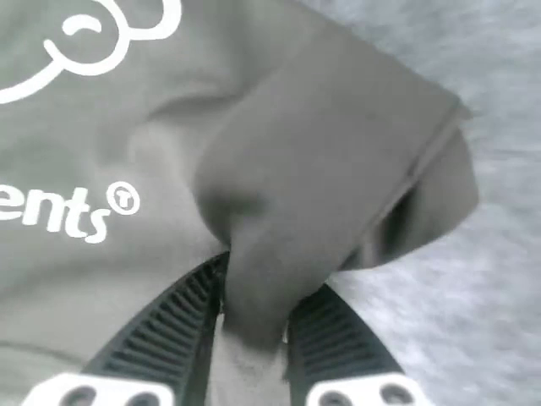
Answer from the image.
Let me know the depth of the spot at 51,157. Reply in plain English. That's 13.5 cm.
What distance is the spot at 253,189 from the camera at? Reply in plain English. 12.5 cm.
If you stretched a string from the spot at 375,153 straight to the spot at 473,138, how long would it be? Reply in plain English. Just about 4.1 cm.
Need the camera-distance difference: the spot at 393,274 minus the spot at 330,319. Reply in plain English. 5.4 cm behind.
